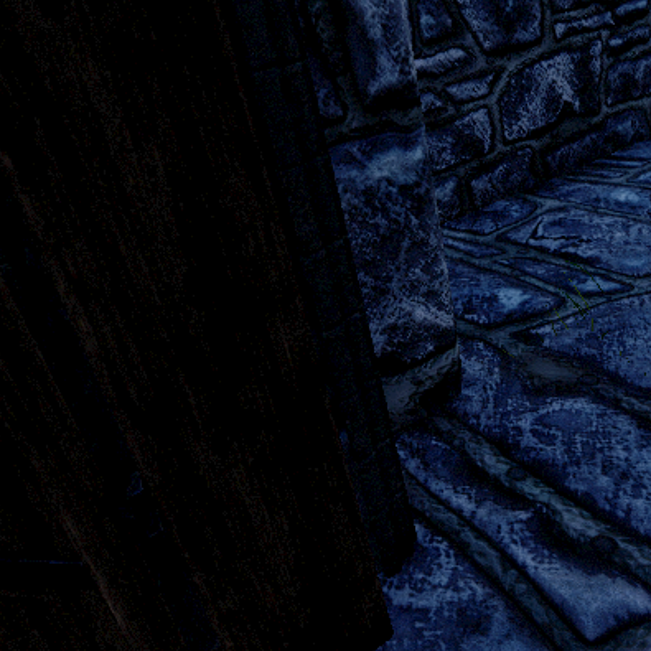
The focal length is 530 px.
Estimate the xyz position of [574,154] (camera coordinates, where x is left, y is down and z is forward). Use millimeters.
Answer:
(-2046, -1425, 4166)

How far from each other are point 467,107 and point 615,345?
215cm

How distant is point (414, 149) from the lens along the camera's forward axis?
1.64 metres

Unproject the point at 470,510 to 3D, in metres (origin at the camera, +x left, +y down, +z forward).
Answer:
(-0.44, 0.54, 1.65)

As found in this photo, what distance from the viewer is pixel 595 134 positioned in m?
4.20

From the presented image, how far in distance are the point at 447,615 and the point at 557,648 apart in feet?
0.83

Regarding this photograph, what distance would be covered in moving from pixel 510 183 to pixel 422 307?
2591 mm

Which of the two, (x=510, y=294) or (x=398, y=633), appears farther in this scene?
(x=510, y=294)

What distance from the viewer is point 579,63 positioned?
3875 millimetres

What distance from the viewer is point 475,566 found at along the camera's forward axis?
4.91 feet

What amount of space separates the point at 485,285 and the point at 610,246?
764mm

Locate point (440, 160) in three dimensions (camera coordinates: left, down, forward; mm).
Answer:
(-821, -1184, 3609)

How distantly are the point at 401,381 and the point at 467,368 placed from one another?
0.46m

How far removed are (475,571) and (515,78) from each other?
343 centimetres

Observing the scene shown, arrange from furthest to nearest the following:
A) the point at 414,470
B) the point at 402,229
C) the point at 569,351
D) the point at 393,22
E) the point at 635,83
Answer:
the point at 635,83, the point at 569,351, the point at 414,470, the point at 402,229, the point at 393,22

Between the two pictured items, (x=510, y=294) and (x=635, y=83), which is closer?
(x=510, y=294)

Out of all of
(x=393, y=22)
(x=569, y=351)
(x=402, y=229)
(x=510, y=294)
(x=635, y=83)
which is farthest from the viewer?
(x=635, y=83)

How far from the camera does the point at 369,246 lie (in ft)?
5.48

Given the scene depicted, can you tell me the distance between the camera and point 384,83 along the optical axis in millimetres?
1503

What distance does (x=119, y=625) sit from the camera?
3.00 feet

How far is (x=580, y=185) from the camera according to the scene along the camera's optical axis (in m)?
3.86

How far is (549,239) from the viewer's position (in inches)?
124

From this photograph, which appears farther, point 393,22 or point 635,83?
point 635,83
